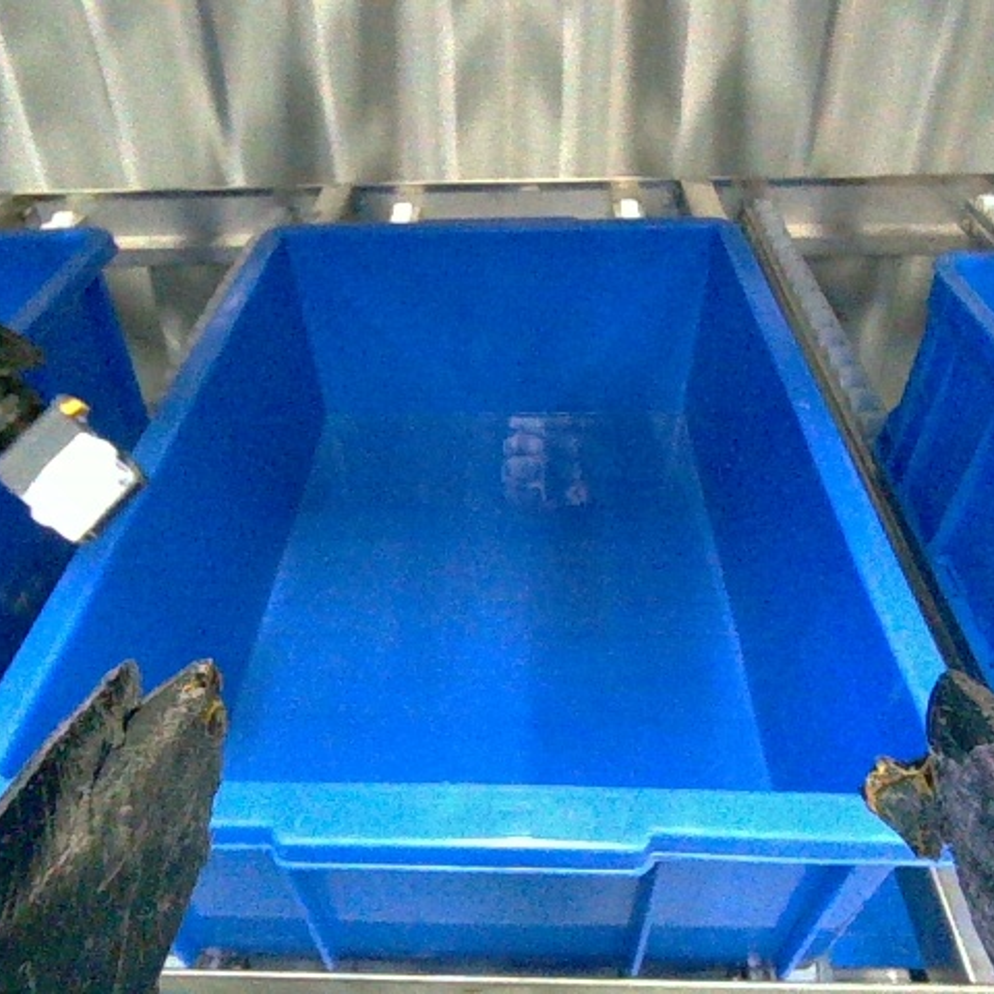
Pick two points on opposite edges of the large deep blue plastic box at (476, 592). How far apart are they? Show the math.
Physical size: about 35.1 cm
Edge pixels: (61, 584), (912, 602)
Apparent size = sqrt((912 - 61)^2 + (602 - 584)^2) = 851 px
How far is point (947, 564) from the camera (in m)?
0.525
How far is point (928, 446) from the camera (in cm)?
55.6
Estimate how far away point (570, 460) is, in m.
0.698
